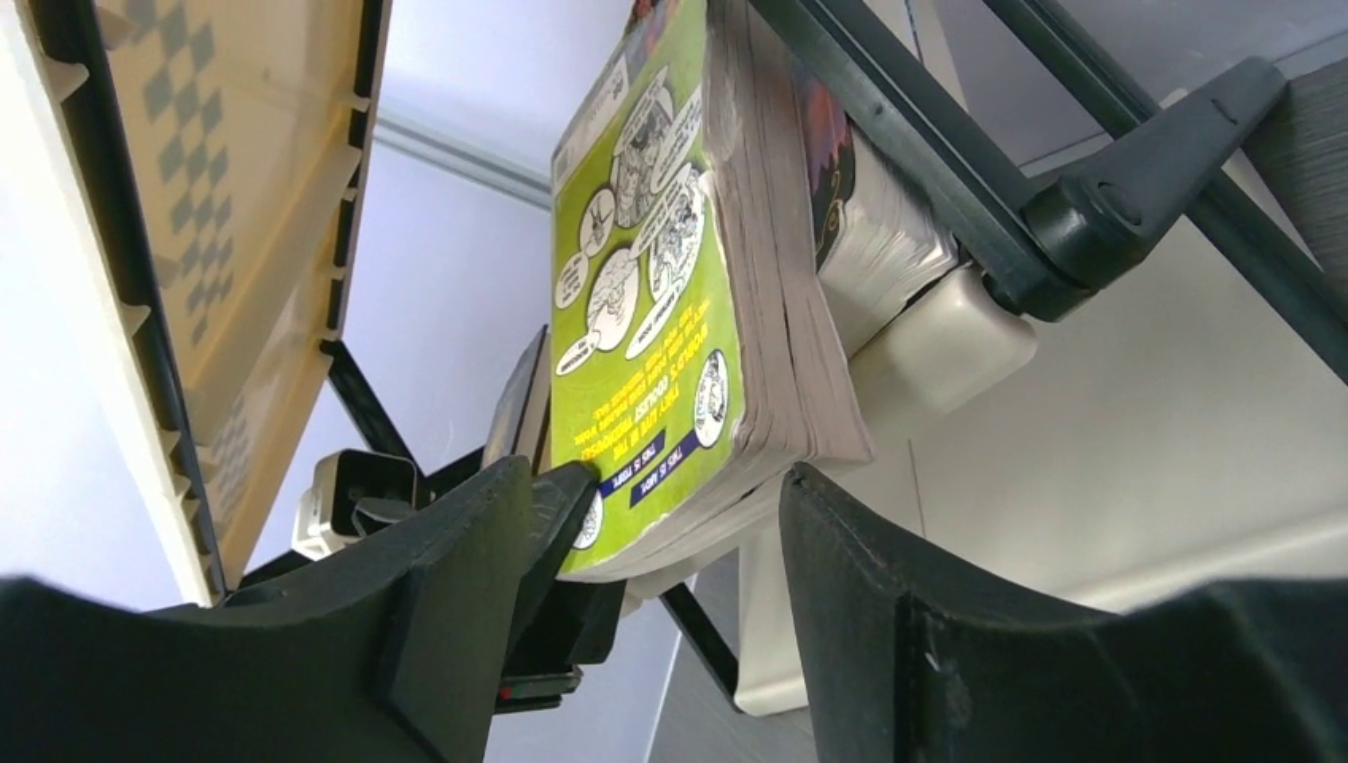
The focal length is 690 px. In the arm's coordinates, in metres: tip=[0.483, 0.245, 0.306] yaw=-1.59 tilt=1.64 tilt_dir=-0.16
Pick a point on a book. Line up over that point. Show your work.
Book: at (704, 398)
Where the gripper would land: (712, 494)
Offset right in the picture ≈ 0.009 m
Offset up in the picture ≈ 0.019 m
Picture right, in the arm's axes = (cos(yaw), sin(yaw)) = (cos(-1.59), sin(-1.59)) = (-0.019, -1.000)
Picture up, in the arm's axes = (-sin(yaw), cos(yaw)) = (1.000, -0.019)
Move = offset right · picture right + offset up · picture up = 0.009 · (-0.019, -1.000) + 0.019 · (1.000, -0.019) = (0.019, -0.009) m
Target = tip + move = (0.483, 0.245) + (0.019, -0.009) = (0.502, 0.236) m
Length of the move = √(0.019² + (-0.009)²) = 0.021 m
Lined up already (within 0.02 m)? 0.021 ≥ 0.02, so no
